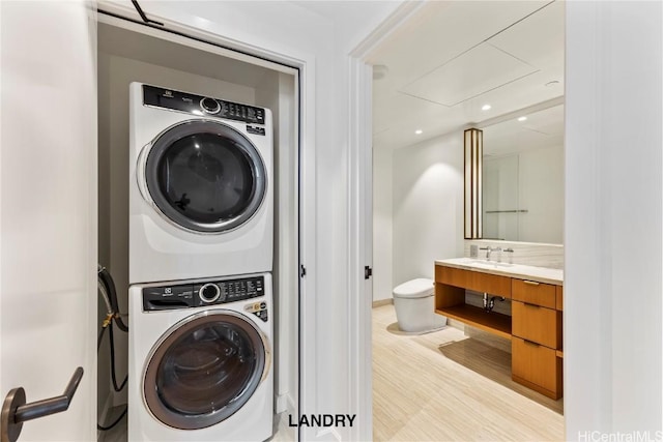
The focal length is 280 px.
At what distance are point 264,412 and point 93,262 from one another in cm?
109

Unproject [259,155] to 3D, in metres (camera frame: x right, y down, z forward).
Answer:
(-0.38, -0.34, 1.48)

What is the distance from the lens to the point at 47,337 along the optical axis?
0.56 metres

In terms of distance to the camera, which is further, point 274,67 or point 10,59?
point 274,67

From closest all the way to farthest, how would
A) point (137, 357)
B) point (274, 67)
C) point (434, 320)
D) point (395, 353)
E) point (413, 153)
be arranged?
point (137, 357), point (274, 67), point (395, 353), point (434, 320), point (413, 153)

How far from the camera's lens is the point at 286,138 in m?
1.81

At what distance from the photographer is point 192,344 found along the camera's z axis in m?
1.35

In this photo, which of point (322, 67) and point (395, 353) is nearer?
point (322, 67)

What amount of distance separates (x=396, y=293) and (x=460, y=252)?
856 millimetres

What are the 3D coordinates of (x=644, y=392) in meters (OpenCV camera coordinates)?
(0.61, 0.33, 0.55)

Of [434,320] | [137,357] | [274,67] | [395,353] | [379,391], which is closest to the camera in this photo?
[137,357]

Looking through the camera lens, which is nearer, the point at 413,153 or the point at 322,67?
the point at 322,67

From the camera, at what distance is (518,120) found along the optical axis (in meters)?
2.63

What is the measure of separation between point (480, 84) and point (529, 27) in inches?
26.2

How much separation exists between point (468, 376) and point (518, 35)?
236 centimetres

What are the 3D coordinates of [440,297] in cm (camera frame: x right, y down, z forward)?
(112, 78, 288)

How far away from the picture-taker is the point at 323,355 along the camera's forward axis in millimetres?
1497

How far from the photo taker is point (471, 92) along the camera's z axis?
90.0 inches

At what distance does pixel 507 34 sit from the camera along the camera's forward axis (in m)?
1.55

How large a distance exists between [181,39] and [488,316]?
3051mm

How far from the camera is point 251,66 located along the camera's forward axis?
1.88 meters

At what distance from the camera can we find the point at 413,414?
5.93 feet

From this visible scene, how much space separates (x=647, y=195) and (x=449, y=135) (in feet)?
9.97
